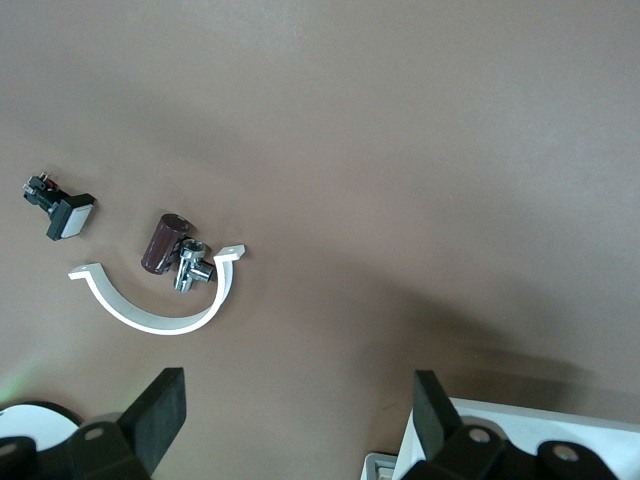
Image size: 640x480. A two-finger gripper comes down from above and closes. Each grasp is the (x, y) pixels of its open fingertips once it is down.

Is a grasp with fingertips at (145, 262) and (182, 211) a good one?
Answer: Yes

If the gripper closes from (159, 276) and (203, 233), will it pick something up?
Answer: Yes

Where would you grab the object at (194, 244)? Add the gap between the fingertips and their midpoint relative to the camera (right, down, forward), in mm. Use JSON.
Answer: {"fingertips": [[159, 277], [204, 224]], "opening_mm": 88, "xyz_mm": [-153, 9, 416]}

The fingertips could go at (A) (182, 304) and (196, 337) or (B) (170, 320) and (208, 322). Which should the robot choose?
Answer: A

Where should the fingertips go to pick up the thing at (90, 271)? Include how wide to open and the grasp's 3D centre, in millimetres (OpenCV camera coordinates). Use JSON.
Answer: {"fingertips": [[179, 305], [200, 335]], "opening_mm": 45, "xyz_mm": [-155, 90, 451]}

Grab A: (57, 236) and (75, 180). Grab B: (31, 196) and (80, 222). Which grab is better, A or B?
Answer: A

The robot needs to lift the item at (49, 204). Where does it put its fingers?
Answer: [[23, 172], [93, 228]]

